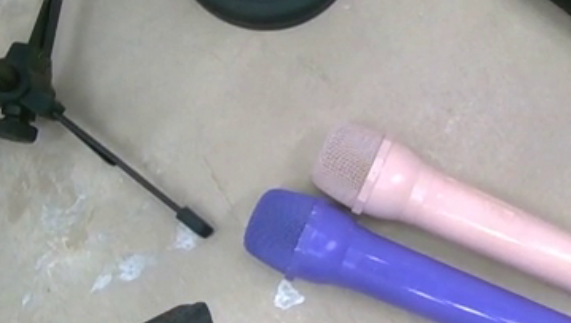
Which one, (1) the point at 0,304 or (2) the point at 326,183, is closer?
(2) the point at 326,183

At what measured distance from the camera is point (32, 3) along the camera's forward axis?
0.455 meters

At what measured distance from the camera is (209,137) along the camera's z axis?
43.2 cm

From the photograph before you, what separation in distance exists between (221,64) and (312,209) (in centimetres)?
11.6

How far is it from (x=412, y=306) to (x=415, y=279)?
0.016 metres

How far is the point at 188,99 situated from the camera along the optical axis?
43.7 cm

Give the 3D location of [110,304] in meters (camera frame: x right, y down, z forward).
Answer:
(-0.098, 0.084, 0.426)

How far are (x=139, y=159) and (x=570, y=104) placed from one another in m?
0.264

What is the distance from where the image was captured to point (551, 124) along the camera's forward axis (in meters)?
0.408

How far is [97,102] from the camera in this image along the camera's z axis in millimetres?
443

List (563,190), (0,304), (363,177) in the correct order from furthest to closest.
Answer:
(0,304) → (563,190) → (363,177)

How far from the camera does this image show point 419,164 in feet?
1.240

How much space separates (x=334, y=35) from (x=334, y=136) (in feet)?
0.260

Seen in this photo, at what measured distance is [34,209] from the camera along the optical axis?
43.9 centimetres

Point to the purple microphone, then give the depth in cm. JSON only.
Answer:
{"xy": [435, 288], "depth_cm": 37.1}

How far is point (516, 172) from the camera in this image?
40.7 centimetres

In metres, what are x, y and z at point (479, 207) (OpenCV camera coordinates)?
(0.109, 0.026, 0.374)

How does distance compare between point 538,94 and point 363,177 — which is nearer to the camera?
point 363,177
